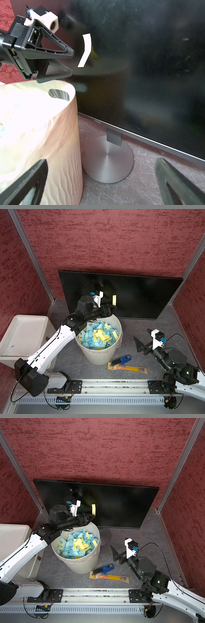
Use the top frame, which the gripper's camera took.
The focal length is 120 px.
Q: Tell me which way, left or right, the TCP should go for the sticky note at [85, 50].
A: Left.
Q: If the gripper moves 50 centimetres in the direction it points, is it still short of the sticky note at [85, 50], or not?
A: No.
